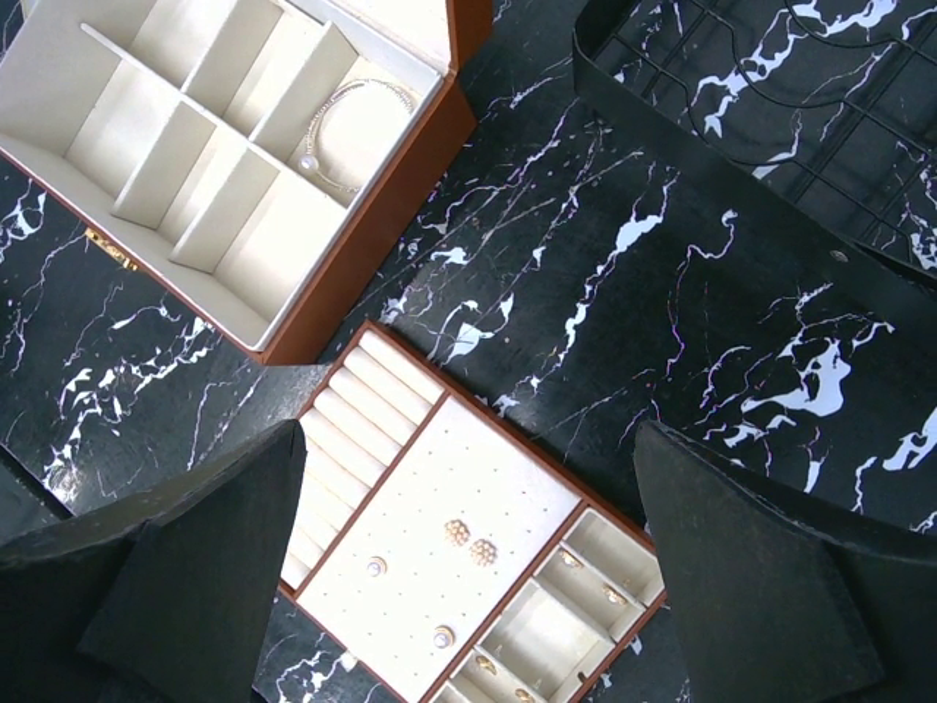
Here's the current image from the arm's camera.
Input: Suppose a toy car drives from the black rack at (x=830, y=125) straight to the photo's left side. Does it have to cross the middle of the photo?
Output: Yes
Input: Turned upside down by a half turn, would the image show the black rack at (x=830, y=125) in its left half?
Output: Yes
